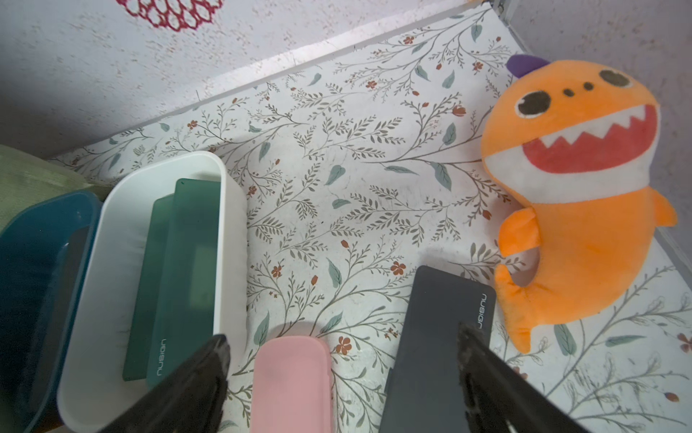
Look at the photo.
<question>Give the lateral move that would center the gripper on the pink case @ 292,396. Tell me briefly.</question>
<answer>Around 50 millimetres left.</answer>
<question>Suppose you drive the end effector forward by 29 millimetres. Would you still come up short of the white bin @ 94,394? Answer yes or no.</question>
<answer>Yes.</answer>
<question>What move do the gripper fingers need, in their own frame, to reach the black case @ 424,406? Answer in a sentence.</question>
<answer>Shift 65 millimetres right, 134 millimetres down and 49 millimetres forward.</answer>
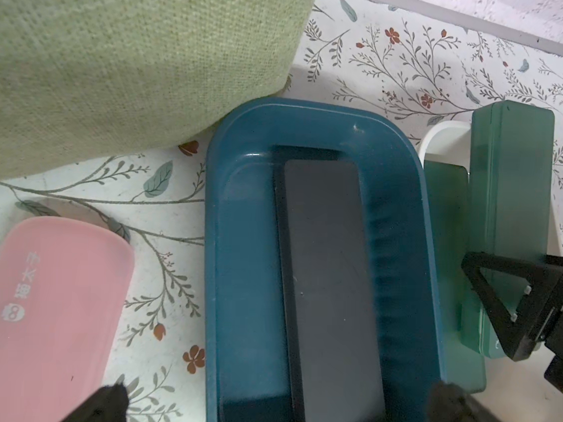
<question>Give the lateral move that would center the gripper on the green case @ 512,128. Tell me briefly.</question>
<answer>Around 181 millimetres right.</answer>
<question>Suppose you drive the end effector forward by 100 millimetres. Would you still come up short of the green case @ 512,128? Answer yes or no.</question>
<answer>Yes.</answer>
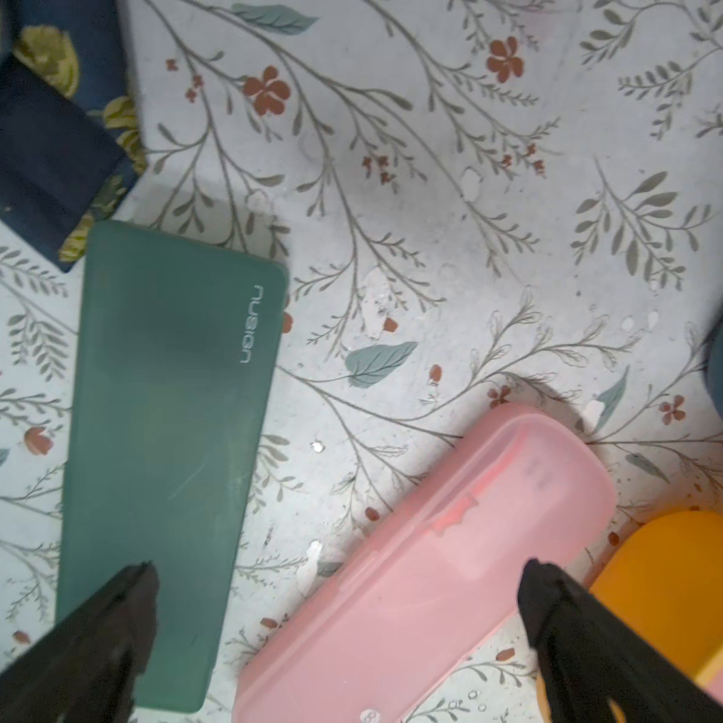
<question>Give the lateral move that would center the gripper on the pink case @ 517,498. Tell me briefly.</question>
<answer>Around 74 millimetres right.</answer>
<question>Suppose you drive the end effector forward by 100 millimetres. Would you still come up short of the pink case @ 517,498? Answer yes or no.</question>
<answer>No.</answer>
